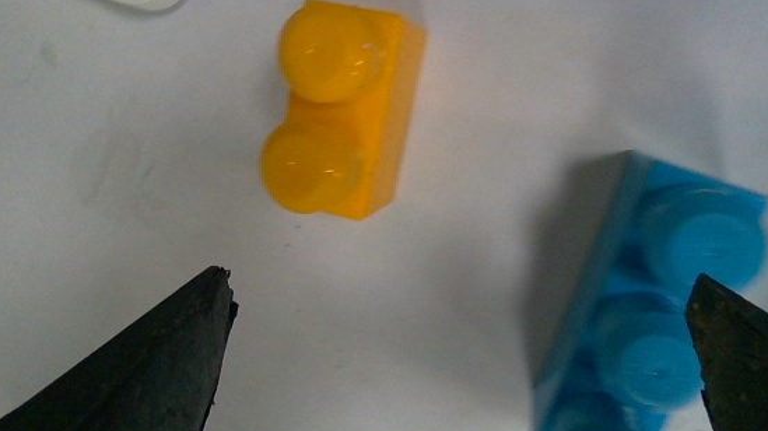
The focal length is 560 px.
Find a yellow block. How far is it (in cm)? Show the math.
Location: (350, 59)
Opposite edges: (322, 211), (359, 7)
Size in the image = √((359 − 322)² + (211 − 7)²) = 207 px
True size ≈ 6.4 cm
Depth = focal length × true size ÷ size in the image = 560 × 6.4 ÷ 207 = 17.3 cm
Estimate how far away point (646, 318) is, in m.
0.148
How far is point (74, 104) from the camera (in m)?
0.260
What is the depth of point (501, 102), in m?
0.206
